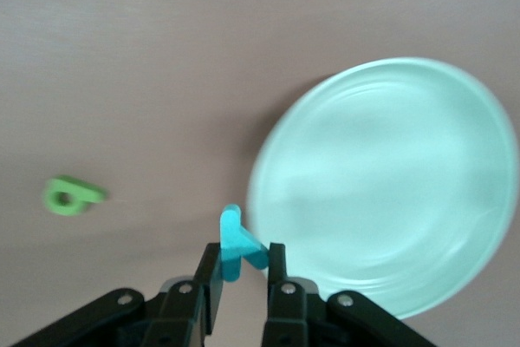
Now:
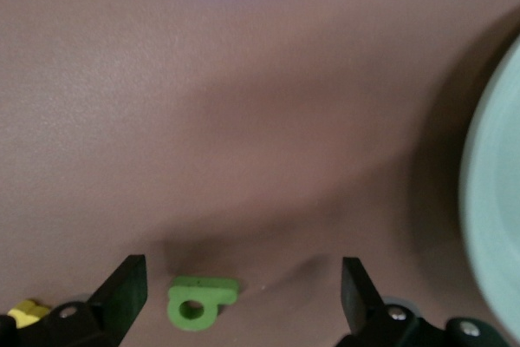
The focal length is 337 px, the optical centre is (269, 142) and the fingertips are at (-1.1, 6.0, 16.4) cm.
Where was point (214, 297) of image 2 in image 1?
[84, 195]
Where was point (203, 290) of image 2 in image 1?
[76, 187]
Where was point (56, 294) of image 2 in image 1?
out of view
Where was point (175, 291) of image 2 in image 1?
[54, 181]
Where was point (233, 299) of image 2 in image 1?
[98, 200]
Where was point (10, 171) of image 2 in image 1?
out of view
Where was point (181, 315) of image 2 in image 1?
[52, 200]
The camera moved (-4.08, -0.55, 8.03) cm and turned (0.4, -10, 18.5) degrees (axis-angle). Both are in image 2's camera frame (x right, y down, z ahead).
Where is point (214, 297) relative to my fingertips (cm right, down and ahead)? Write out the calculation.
In image 1: (84, 195)
Lens distortion: small
Without the rotation = (84, 195) rotated by (-0.4, 10, -18.5) degrees = (178, 237)
Parallax in y = 237 - 297 = -60 px
Pixels from centre = 237 - 142 = 95 px
Depth = (focal length * move down - pixels from centre * move ahead) / parallax = (337 * (-0.55) - 95 * 8.03) / (-60) = (-185.35 - 762.85) / (-60) = -948.2 / (-60) = 15.8 cm
Right of the camera = (x - centre x) * depth / focal length = (214 - 269) * 15.8 / 337 = -2.6 cm
Down from the camera = (y - centre y) * depth / focal length = (297 - 142) * 15.8 / 337 = 7.3 cm
Offset = (right, down, depth) - fingertips = (-2.6, 7.3, 15.8) - (-1.1, 6.0, 16.4) = (-1.5, 1.3, -0.6) cm
Between the fingers? maybe
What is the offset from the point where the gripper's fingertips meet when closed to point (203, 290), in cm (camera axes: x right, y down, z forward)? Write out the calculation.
In image 1: (76, 187)
Lens distortion: small
Without the rotation = (76, 187) rotated by (-0.4, 10, -18.5) degrees = (169, 232)
Parallax in y = 232 - 290 = -58 px
Pixels from centre = 232 - 142 = 90 px
Depth = (focal length * move down - pixels from centre * move ahead) / parallax = (337 * (-0.55) - 90 * 8.03) / (-58) = (-185.35 - 722.7) / (-58) = -908.05 / (-58) = 15.7 cm
Right of the camera = (x - centre x) * depth / focal length = (203 - 269) * 15.7 / 337 = -3.1 cm
Down from the camera = (y - centre y) * depth / focal length = (290 - 142) * 15.7 / 337 = 6.9 cm
Offset = (right, down, depth) - fingertips = (-3.1, 6.9, 15.7) - (-1.1, 6.0, 16.4) = (-2.0, 0.9, -0.7) cm
Between the fingers? maybe
